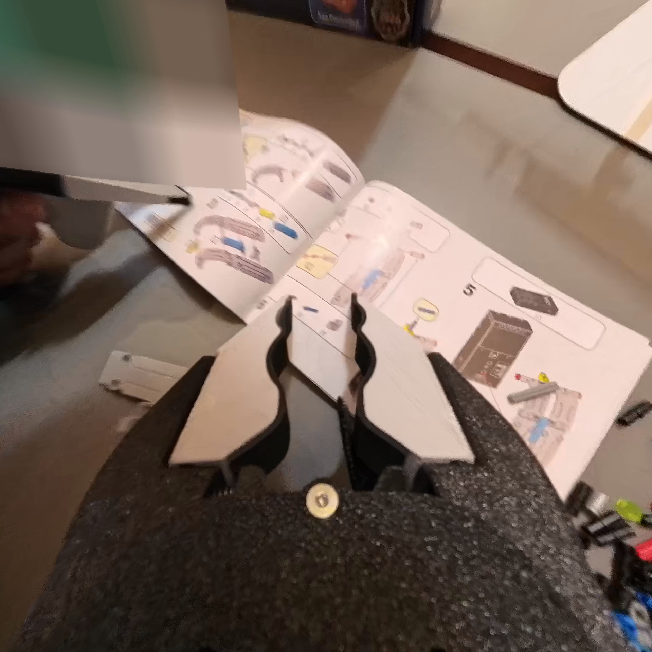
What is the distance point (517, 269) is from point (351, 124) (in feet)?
0.53

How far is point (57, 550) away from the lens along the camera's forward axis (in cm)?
15.1

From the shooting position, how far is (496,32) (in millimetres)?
220

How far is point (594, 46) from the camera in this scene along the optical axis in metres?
0.20

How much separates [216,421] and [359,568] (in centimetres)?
4.6

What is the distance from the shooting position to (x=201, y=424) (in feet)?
0.23

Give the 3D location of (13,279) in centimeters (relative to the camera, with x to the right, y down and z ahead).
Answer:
(-21.4, -3.2, 18.7)

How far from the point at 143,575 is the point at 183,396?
42mm

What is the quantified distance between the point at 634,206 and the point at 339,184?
7.09 inches

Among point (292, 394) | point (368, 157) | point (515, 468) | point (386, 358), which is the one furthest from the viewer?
point (368, 157)

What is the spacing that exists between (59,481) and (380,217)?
0.25 metres

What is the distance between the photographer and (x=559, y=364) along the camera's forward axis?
144 millimetres

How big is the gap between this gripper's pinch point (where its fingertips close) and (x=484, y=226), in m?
0.12

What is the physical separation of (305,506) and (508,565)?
3.4 centimetres

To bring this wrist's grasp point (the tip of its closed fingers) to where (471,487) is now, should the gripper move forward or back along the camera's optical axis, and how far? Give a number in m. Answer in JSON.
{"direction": "back", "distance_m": 0.095}

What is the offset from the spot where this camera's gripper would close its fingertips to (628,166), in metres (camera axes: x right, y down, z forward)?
(0.193, -0.086, 0.021)

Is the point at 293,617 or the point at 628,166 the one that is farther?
the point at 628,166

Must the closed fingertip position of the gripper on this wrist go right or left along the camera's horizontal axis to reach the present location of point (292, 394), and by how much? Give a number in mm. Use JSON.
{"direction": "left", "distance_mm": 19}

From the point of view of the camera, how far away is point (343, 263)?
163 millimetres

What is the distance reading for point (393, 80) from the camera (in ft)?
0.72

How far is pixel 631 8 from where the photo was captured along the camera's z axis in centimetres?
20.9

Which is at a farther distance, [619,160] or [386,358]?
[619,160]

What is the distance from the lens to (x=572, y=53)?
204mm

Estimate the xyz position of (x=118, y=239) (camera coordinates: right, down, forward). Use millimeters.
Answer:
(-158, -66, 209)

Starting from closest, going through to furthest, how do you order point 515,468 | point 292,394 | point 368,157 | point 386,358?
point 515,468 → point 386,358 → point 292,394 → point 368,157

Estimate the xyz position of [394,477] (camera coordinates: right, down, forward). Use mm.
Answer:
(14, 32, 58)

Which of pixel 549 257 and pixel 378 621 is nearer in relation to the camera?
pixel 378 621
